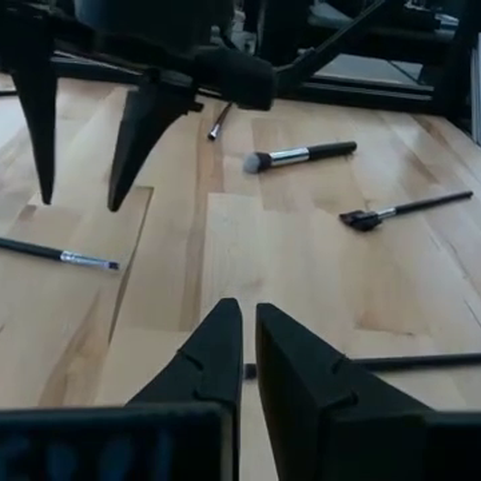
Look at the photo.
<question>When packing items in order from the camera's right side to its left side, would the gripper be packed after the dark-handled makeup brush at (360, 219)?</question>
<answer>yes</answer>
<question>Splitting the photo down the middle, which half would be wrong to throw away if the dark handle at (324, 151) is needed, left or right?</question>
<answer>right</answer>
